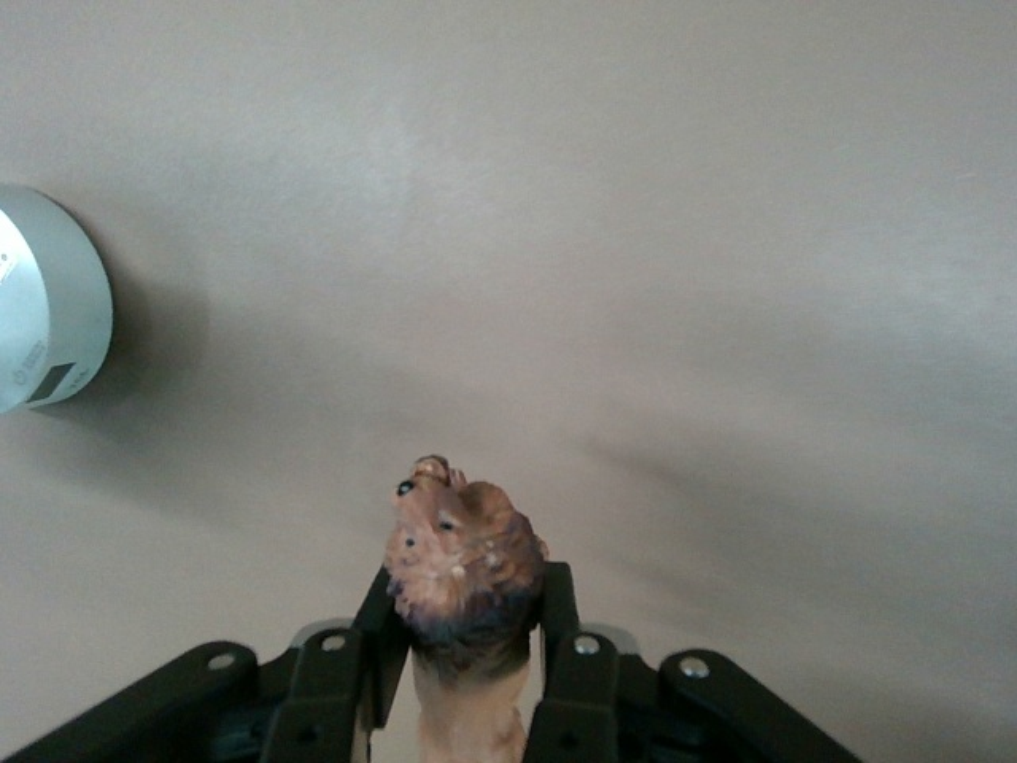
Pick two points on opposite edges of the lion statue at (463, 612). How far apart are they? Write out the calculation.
Physical size ≈ 3.0 cm
Edge pixels: (394, 604), (533, 621)
Size in pixels = √((533 − 394)² + (621 − 604)²) = 140 px
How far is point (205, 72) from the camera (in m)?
0.28
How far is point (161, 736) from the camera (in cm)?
9.3
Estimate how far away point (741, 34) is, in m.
0.24
